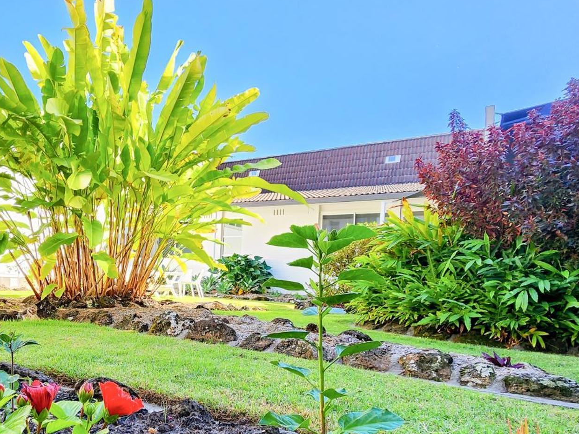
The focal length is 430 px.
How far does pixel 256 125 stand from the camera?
5.06 m

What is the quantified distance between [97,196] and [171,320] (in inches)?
56.9

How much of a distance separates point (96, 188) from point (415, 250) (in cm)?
344

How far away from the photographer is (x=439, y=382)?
2584mm

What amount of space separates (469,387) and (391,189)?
27.2 feet

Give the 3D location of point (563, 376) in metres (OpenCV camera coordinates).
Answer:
(1.60, 0.94, 2.57)

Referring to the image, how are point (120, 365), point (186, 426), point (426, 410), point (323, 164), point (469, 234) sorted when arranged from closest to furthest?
point (186, 426) < point (426, 410) < point (120, 365) < point (469, 234) < point (323, 164)

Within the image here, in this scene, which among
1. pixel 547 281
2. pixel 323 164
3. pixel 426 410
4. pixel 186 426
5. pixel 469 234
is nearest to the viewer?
pixel 186 426

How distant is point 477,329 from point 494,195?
137 centimetres

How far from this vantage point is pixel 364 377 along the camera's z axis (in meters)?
2.35

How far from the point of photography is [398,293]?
4550 millimetres

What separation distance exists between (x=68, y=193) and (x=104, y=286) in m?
1.33

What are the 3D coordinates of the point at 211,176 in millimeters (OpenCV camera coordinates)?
(-769, -382, 4145)

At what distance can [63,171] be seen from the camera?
3.81m

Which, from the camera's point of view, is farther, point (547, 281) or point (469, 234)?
point (469, 234)

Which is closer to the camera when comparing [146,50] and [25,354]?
[25,354]

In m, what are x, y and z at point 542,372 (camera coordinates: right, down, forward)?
(1.46, 0.90, 2.52)

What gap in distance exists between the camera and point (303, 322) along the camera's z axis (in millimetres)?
4607

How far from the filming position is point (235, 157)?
15.7 meters

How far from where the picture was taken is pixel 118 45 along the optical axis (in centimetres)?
452

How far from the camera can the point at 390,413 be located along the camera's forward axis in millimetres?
794

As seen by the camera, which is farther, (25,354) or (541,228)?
(541,228)

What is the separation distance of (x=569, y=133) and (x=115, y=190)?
170 inches
